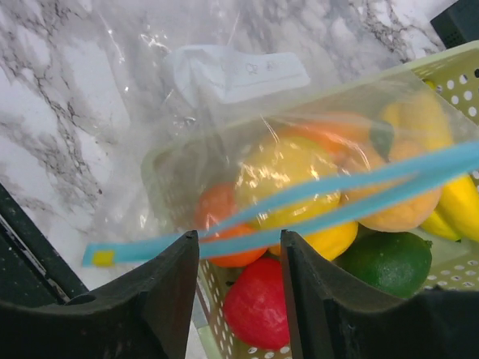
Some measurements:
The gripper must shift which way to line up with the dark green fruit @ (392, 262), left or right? That's right.
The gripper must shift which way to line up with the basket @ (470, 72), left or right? That's right.
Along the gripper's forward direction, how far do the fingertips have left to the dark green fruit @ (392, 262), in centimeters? Around 5.1 cm to go.
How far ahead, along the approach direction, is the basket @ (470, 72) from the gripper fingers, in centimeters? 17.1 cm ahead.
